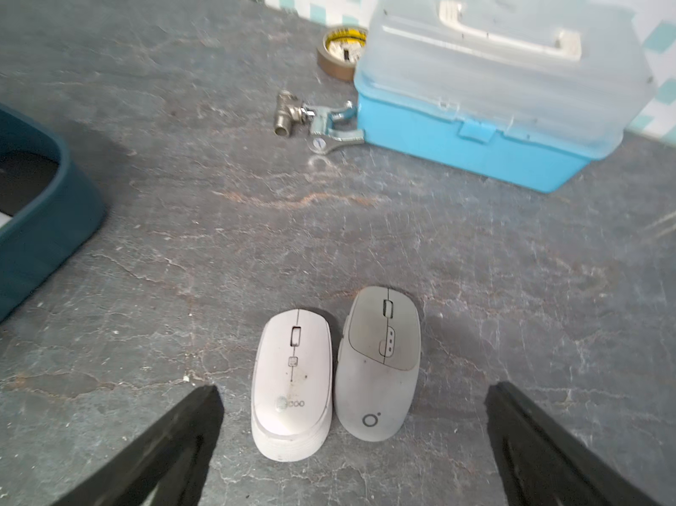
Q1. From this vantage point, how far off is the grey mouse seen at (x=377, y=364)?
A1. It's roughly 20.7 centimeters from the lens.

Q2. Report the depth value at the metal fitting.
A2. The camera is 34.8 centimeters from the metal fitting.

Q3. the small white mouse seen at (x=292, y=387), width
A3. I'd estimate 5.8 centimeters.

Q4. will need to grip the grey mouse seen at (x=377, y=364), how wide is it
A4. 6.2 centimeters or so.

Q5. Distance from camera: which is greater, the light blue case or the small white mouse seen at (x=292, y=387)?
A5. The light blue case sits farther back.

